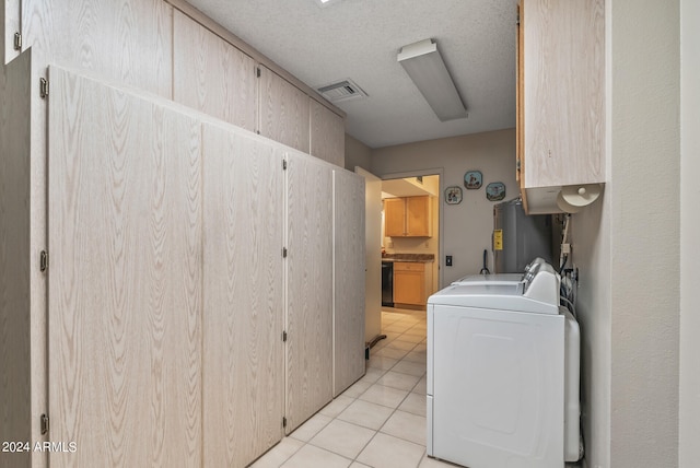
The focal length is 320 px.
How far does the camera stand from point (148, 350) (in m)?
1.34

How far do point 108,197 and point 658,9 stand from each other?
6.84 feet

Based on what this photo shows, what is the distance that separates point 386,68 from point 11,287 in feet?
8.01

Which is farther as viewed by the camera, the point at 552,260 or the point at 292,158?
the point at 552,260

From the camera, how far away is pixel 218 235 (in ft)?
5.43

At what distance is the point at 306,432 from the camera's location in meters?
2.16

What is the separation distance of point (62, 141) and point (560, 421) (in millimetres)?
2482

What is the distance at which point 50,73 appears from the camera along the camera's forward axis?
3.51ft

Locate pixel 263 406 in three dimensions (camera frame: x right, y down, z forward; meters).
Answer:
(-0.53, 1.04, 1.91)

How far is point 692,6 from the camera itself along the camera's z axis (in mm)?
946

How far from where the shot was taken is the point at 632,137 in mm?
1108

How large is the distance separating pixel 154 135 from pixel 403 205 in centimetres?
558

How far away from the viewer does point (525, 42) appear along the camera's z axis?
1402 millimetres

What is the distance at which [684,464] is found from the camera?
3.34 feet

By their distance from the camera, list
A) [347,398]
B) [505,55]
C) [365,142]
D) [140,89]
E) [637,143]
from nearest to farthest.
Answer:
[637,143] → [140,89] → [505,55] → [347,398] → [365,142]

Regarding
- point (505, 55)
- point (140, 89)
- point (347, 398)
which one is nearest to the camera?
point (140, 89)

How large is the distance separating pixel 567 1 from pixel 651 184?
85 centimetres

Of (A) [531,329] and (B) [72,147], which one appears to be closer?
(B) [72,147]

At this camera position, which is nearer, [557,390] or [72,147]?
[72,147]

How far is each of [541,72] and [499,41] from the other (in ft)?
3.00

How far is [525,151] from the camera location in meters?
1.42

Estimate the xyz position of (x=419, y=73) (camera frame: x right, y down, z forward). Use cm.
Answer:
(53, -121, 239)

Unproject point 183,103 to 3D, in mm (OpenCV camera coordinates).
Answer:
(-910, -713, 1722)
